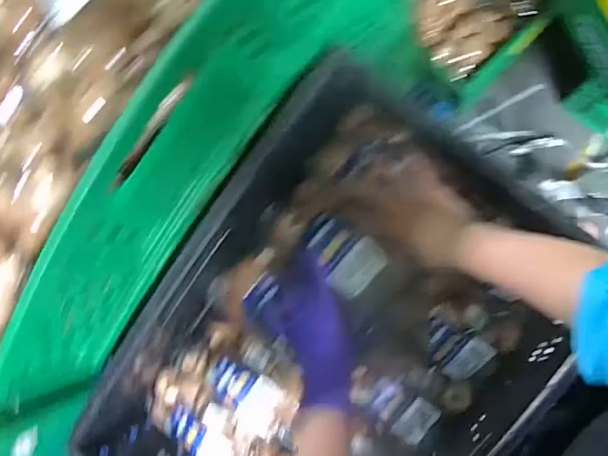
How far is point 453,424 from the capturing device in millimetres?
621

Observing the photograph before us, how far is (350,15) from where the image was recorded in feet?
1.609

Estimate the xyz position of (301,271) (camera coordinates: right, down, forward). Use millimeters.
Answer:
(-3, 49, 583)

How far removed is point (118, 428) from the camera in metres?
0.650

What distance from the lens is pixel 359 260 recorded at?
571 millimetres

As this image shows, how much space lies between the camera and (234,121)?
1.539 feet

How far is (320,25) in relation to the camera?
465 millimetres

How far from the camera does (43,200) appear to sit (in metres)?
0.388

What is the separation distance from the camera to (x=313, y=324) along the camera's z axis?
57.0 cm

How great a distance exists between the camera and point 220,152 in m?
0.489
